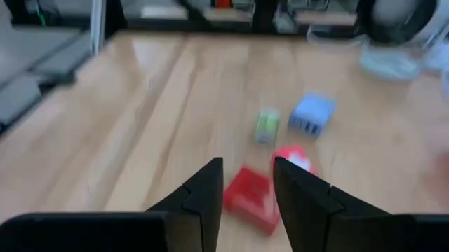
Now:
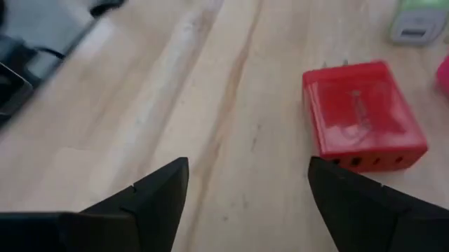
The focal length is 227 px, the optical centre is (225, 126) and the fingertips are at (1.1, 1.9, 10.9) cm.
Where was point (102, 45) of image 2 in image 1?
[48, 123]
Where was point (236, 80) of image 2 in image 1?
[165, 159]
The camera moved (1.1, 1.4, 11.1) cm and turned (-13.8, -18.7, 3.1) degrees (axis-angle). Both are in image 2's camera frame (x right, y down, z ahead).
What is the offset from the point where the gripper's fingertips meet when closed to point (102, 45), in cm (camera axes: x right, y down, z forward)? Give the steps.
Same point in image 1: (48, 123)
Lens distortion: small
Without the rotation = (48, 123) rotated by (13.8, 18.7, -3.1) degrees = (142, 78)
Shift in x = 142 - 102 = 40 px
Pixels from centre = 142 - 225 = -83 px
Depth = (focal length * move right - pixels from centre * move ahead) / shift = (227 * 1.1 - (-83) * 11.1) / 40 = (249.7 - (-921.3)) / 40 = 1171 / 40 = 29.3 cm
Right of the camera ~ -16.2 cm
Down from the camera ~ -10.5 cm
From the fingertips = (right, down, depth) - fingertips = (-16.2, -10.5, 29.3) - (1.1, 1.9, 10.9) = (-17.3, -12.4, 18.4) cm
Between the fingers? no
